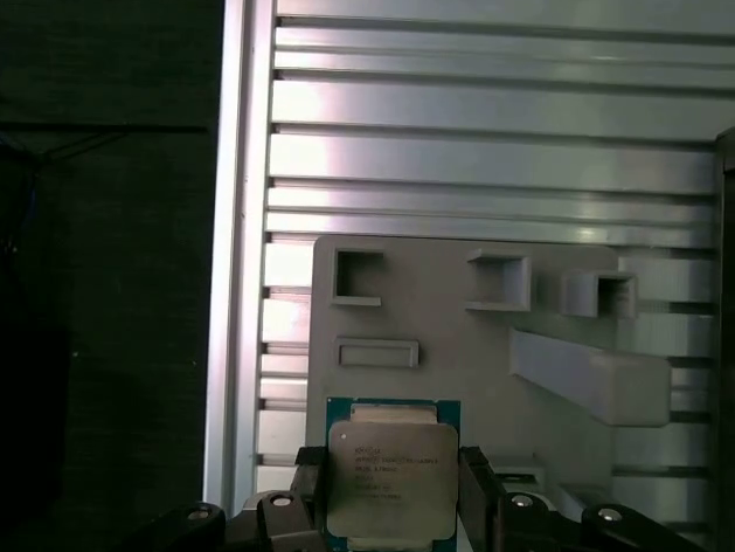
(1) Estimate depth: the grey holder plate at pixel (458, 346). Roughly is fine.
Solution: 33cm
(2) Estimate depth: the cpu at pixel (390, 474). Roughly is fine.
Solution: 15cm
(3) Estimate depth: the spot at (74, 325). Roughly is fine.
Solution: 113cm
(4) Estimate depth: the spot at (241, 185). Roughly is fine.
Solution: 34cm
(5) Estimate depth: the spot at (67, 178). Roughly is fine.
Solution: 115cm
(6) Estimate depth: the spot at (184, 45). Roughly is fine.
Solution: 118cm
